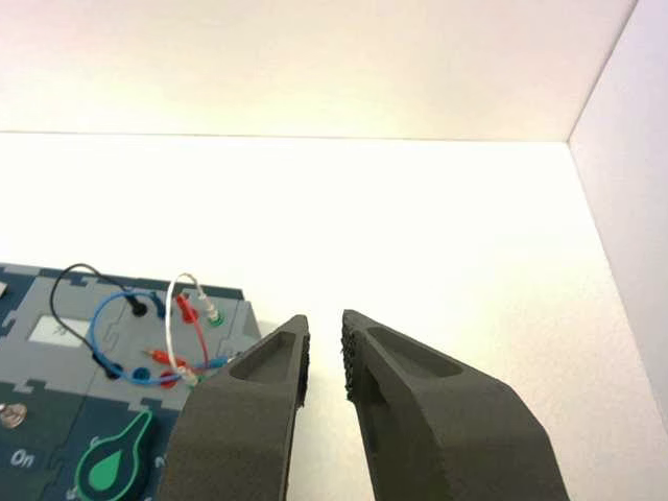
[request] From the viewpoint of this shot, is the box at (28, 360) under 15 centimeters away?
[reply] no
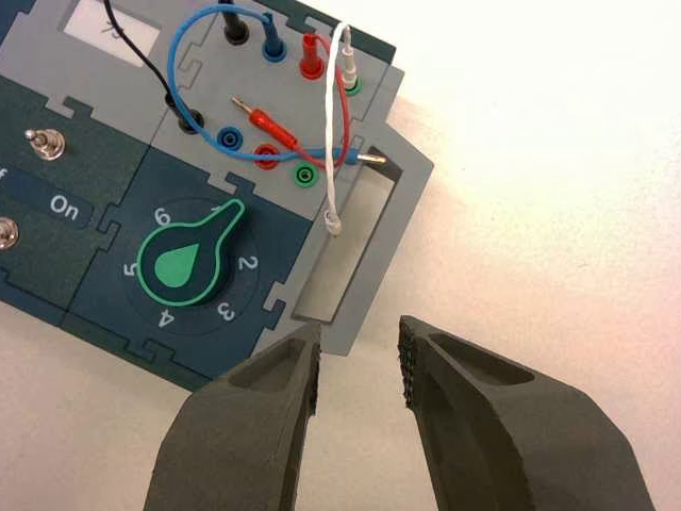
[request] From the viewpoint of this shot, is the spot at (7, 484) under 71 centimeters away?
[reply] yes
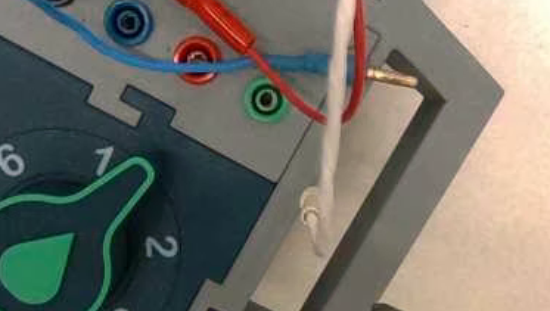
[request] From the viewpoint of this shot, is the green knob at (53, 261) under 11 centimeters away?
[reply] no
